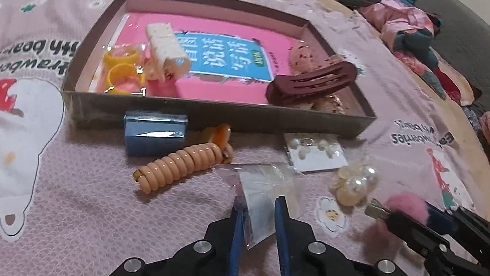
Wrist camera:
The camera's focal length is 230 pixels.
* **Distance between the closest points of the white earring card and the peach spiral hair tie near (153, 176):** 2 in
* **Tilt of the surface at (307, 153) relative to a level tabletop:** 9°
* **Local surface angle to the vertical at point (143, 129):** 78°
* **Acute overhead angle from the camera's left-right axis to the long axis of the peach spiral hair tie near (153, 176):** 37°
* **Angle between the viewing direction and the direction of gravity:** 42°
